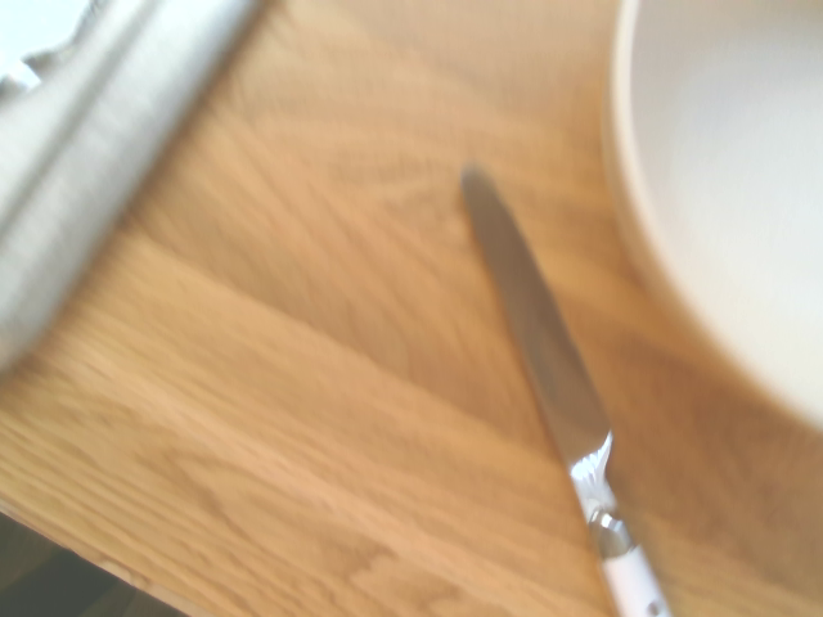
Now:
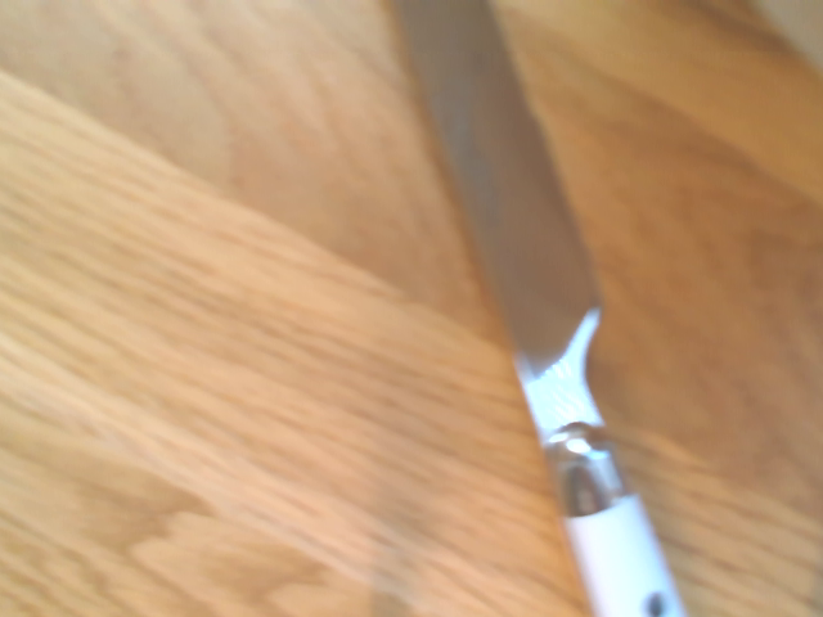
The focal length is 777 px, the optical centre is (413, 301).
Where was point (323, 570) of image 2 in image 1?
[459, 590]
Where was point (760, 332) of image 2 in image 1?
[706, 455]
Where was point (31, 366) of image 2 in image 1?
[297, 475]
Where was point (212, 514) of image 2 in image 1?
[396, 558]
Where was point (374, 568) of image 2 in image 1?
[487, 591]
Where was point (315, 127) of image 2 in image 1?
[454, 342]
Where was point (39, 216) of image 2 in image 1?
[303, 392]
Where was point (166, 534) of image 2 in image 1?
[369, 568]
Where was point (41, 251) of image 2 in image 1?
[304, 411]
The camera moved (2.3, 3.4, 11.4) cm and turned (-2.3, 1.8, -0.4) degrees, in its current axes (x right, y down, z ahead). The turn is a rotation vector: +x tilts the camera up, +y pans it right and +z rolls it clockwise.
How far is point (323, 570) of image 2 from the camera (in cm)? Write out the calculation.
In image 1: (459, 590)
Lens distortion: small
With the camera's turn undone = (459, 590) rotated by (2.3, -1.8, 0.4) degrees = (432, 555)
Parallax in x = 432 - 323 = 109 px
Pixels from centre = 432 - 413 = 19 px
Depth = (focal length * move right - pixels from centre * move ahead) / parallax = (777 * 2.3 - 19 * 11.4) / 109 = (1787.1 - 216.6) / 109 = 1570.5 / 109 = 14.4 cm
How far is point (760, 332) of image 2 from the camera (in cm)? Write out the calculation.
In image 1: (706, 455)
Lens distortion: small
With the camera's turn undone = (706, 455) rotated by (2.3, -1.8, 0.4) degrees = (676, 423)
Parallax in y = 423 - 332 = 91 px
Pixels from centre = 423 - 301 = 122 px
Depth = (focal length * move down - pixels from centre * move ahead) / parallax = (777 * 3.4 - 122 * 11.4) / 91 = (2641.8 - 1390.8) / 91 = 1251 / 91 = 13.7 cm
